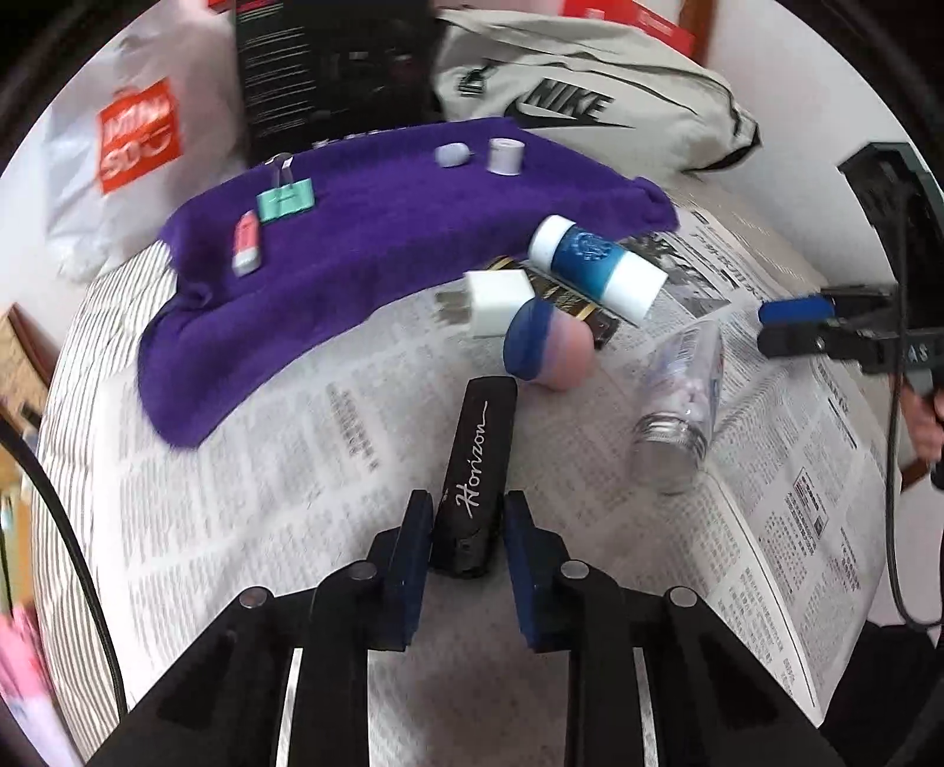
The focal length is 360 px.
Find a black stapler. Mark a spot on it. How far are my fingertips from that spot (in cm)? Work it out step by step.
Where the fingertips would meet: pixel (465, 504), depth ≈ 13.1 cm
Black stapler: pixel (477, 466), depth ≈ 12.5 cm
Ahead = object depth - fingertip depth = 12.5 - 13.1 = -0.6 cm
Right of the fingertips ≈ 0.4 cm
Down from the fingertips ≈ -1.5 cm
Distance = √(ahead² + right² + down²) = √((-0.6)² + 0.4² + (-1.5)²) = 1.7 cm
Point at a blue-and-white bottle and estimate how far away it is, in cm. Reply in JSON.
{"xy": [596, 269], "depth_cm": 17.3}
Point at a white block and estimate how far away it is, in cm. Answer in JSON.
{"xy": [498, 301], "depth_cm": 15.9}
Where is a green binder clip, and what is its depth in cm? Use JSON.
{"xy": [285, 201], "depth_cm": 22.3}
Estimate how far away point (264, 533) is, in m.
0.119
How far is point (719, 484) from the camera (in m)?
0.134
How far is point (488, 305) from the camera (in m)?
0.159
